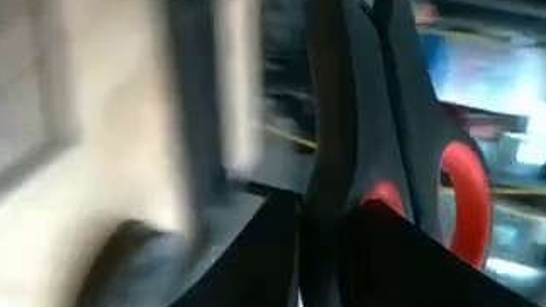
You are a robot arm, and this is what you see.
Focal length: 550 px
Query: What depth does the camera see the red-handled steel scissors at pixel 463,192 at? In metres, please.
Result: It's roughly 0.132 metres from the lens.
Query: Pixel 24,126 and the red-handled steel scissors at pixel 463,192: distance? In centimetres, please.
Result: ~24.3 centimetres
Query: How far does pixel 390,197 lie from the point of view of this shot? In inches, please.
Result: Somewhere near 4.3 inches.
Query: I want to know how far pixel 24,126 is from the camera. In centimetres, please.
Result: I'd say 29.4 centimetres.
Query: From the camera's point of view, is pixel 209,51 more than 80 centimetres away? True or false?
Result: false
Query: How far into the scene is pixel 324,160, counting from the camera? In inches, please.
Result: Roughly 4.0 inches from the viewpoint.
